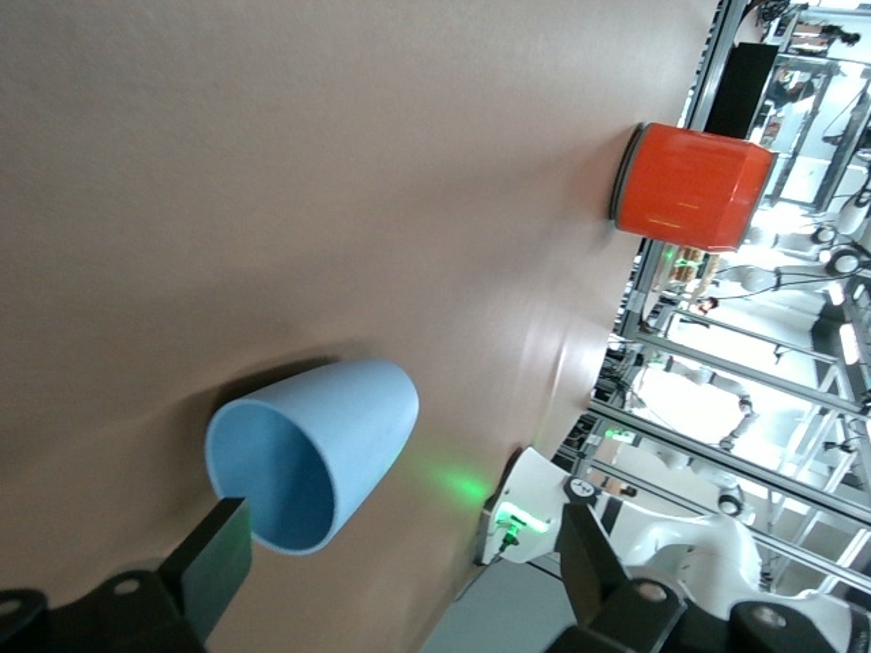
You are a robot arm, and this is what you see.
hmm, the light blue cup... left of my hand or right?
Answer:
left
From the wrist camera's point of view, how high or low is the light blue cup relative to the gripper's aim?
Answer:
up 0.004 meters
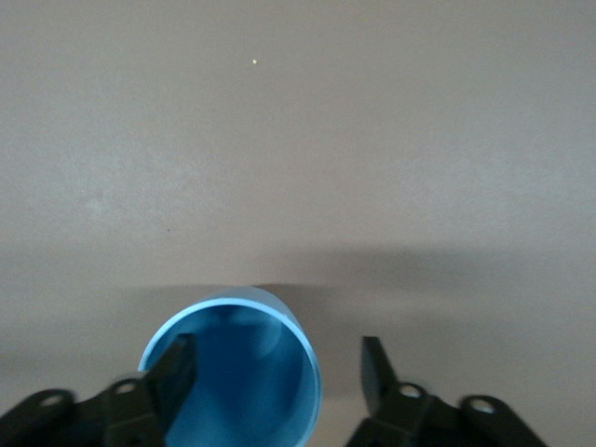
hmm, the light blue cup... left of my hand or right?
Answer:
left
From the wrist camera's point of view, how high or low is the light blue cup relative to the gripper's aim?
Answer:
down 0.047 meters
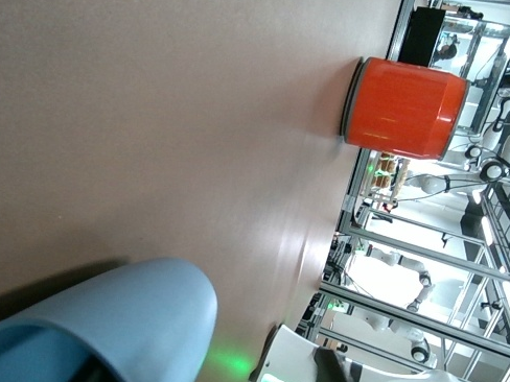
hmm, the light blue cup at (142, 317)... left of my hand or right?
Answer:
left
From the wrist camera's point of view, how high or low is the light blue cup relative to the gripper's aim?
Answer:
up 0.027 meters
